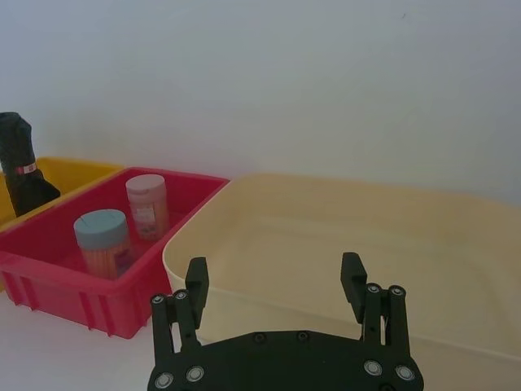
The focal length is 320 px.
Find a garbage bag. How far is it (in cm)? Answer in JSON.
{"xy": [29, 189], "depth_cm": 45.4}
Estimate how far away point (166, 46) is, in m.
0.437
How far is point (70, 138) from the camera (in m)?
0.547
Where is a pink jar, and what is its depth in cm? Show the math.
Location: (145, 189)
Endpoints: (132, 210), (166, 204)
Apparent size = √((166 − 132)² + (210 − 204)²) = 35 px
Actual size ≈ 4.3 cm
Depth = focal length × actual size ÷ apparent size = 320 × 4.3 ÷ 35 = 39.3 cm
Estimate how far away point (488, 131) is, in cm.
36.5
